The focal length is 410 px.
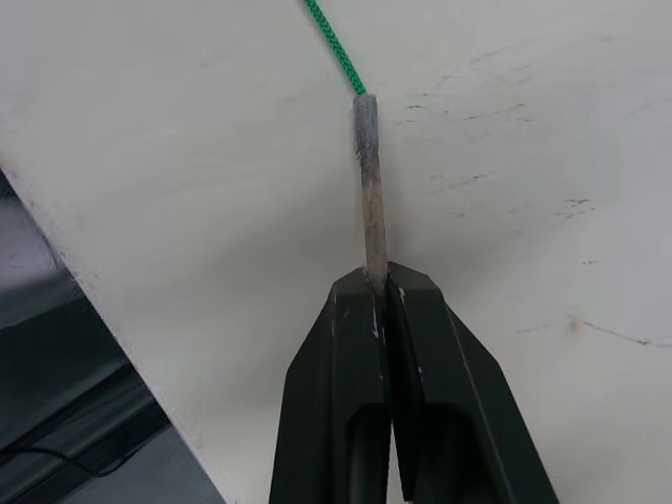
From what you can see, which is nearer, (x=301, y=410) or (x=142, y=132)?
(x=301, y=410)

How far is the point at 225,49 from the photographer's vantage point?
0.100 metres

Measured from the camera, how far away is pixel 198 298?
10.4cm

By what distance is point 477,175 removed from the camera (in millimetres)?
110

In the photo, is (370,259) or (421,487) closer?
(421,487)

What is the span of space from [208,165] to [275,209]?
2.0 centimetres

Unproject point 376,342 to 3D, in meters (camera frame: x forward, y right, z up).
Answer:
(0.066, 0.007, -0.015)

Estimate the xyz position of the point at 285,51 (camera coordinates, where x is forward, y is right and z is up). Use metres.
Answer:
(0.101, -0.012, 0.049)

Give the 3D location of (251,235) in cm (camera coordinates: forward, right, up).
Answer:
(10.2, -2.1, 0.3)

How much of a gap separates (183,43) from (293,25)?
27mm

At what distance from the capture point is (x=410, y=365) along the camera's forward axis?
6.5cm

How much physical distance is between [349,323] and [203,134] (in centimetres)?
6.2

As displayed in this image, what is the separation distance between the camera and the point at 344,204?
4.10 inches

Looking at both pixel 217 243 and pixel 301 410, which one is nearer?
pixel 301 410

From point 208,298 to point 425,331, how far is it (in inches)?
2.35

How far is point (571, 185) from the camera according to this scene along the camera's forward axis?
0.117 metres

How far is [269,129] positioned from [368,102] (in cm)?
2.5

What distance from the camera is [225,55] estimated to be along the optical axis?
100 millimetres

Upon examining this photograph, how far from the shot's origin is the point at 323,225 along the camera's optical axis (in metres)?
0.103

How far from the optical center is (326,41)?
0.102m
